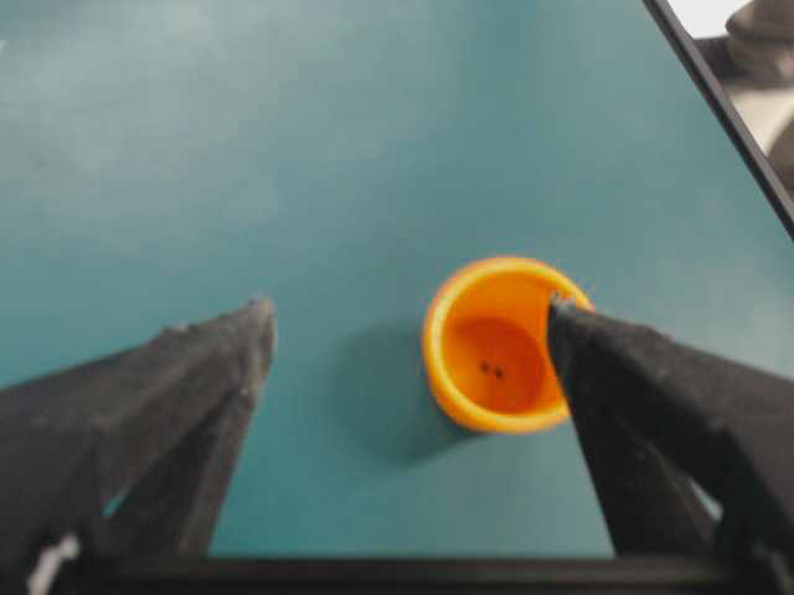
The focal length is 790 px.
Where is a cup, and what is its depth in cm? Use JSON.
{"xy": [495, 348], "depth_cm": 31.5}
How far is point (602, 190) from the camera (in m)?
0.360
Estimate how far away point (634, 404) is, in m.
0.110
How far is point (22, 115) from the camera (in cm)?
36.6
